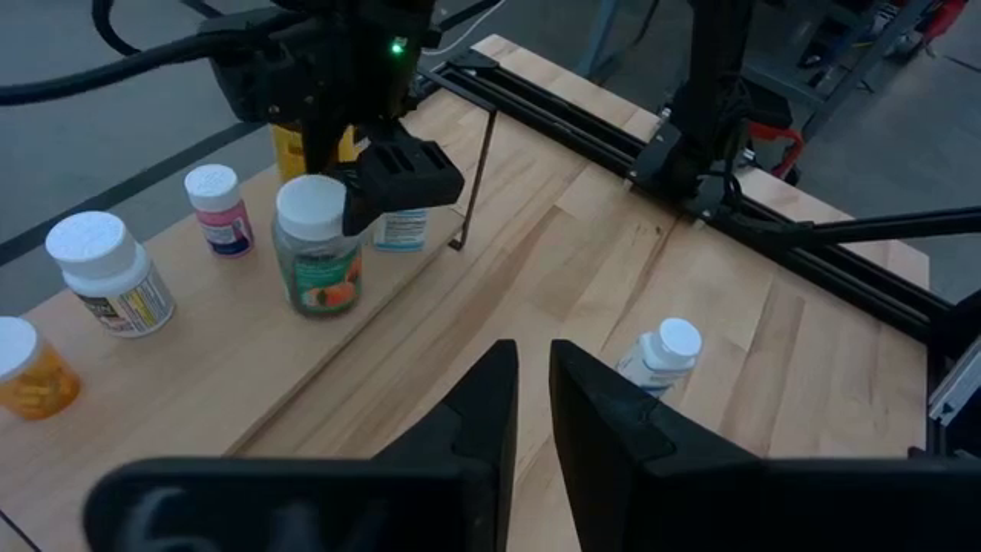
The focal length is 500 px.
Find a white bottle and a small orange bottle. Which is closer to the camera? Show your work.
White bottle: pixel (659, 361), depth ~ 44.0 cm
Small orange bottle: pixel (39, 381), depth ~ 31.3 cm
Compare the depths: 31.3 < 44.0
Closer to the camera: small orange bottle
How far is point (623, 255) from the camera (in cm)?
60.6
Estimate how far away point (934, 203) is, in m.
2.42
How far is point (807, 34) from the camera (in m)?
2.49
